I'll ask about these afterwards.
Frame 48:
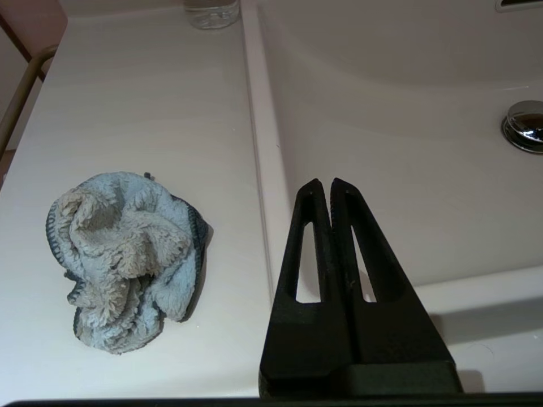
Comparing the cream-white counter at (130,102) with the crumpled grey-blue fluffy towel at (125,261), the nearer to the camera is the crumpled grey-blue fluffy towel.
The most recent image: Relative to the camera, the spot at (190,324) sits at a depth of 241 millimetres.
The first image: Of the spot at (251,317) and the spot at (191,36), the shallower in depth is the spot at (251,317).
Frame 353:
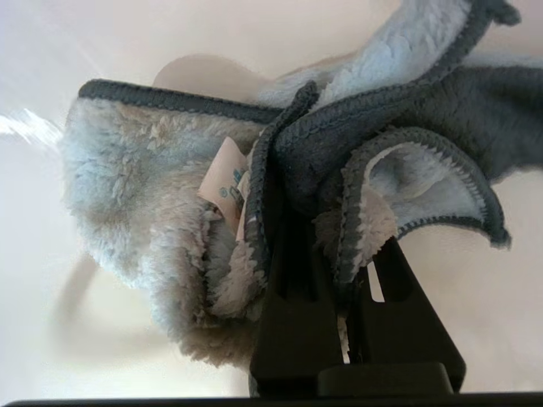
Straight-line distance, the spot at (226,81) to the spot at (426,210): 95 millimetres.
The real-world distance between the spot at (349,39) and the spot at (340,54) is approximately 6 millimetres.
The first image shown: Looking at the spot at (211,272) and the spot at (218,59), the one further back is the spot at (218,59).
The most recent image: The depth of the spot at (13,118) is 154 millimetres.
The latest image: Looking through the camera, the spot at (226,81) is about 153 millimetres away.
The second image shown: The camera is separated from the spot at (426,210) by 135 millimetres.
